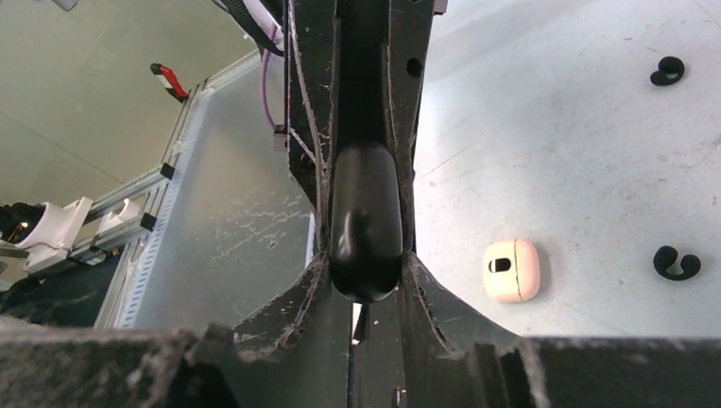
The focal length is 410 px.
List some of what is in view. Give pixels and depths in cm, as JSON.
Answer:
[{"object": "closed cream case", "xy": [511, 270], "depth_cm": 32.6}]

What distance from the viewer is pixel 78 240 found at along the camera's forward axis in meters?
0.886

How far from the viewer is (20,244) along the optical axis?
2.749 ft

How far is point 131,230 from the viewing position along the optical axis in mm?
765

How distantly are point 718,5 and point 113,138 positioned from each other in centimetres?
167.3

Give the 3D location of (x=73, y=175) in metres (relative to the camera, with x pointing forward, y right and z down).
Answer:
(1.507, -1.056, -0.106)

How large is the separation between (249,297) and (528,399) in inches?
20.04

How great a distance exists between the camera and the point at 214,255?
600mm

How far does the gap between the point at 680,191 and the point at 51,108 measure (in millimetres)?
1691

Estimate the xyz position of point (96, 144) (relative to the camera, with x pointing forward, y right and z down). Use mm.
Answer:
(1489, -956, -214)

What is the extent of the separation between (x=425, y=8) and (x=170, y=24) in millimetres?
1484

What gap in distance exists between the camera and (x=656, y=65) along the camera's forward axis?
14.84 inches

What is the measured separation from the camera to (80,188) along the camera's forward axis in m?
1.541

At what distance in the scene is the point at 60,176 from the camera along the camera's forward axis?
1.488m

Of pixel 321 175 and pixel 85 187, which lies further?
pixel 85 187

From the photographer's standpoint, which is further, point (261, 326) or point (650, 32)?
point (650, 32)

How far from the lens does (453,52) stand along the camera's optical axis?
55.1cm

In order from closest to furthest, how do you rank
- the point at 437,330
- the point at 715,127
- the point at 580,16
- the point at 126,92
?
the point at 437,330 → the point at 715,127 → the point at 580,16 → the point at 126,92
